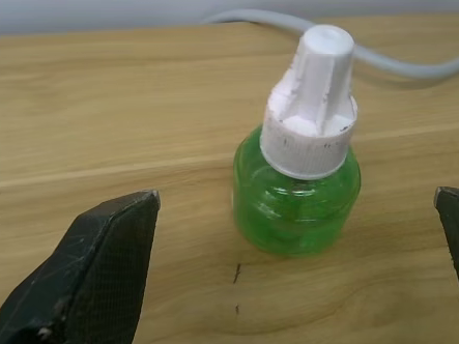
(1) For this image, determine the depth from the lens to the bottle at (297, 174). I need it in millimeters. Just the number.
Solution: 112
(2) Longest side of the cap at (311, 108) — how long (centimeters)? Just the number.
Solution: 4.1
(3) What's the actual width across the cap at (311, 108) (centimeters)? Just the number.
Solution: 2.2
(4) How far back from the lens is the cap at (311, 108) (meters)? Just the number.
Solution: 0.099
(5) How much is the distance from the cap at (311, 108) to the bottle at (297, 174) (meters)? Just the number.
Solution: 0.021
